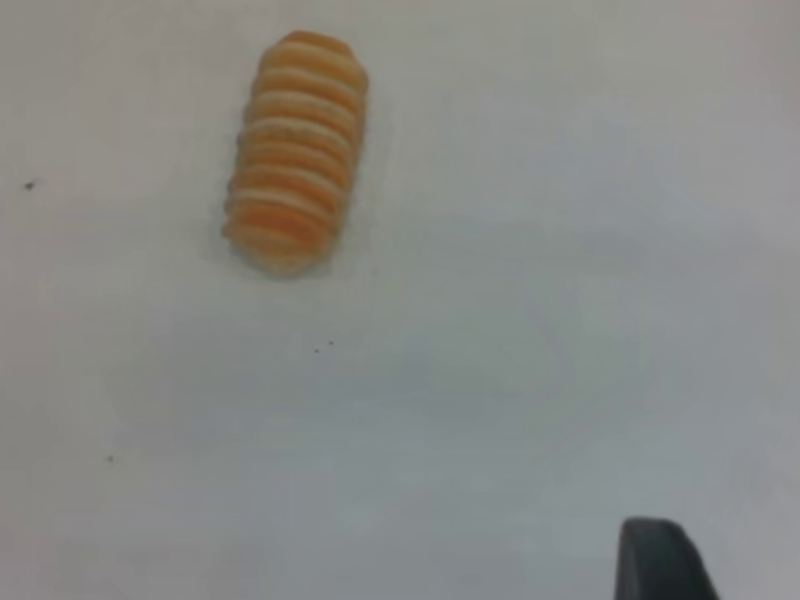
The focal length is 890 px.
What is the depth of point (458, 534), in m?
0.42
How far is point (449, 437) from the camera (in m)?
0.44
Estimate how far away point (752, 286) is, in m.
0.48
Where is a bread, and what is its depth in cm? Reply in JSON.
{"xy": [303, 116], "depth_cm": 47.3}
